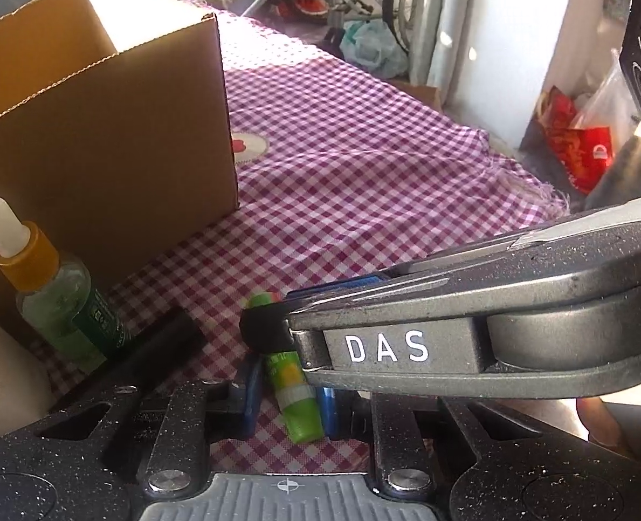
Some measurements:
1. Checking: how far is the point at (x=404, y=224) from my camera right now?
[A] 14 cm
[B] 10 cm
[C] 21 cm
C
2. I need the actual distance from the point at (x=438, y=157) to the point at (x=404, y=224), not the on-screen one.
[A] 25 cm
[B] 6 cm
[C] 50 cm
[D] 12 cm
B
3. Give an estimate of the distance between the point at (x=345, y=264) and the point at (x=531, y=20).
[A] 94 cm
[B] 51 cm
A
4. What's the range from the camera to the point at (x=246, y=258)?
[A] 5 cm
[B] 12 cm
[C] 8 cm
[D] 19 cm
D
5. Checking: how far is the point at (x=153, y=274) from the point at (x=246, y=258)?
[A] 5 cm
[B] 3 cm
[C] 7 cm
A
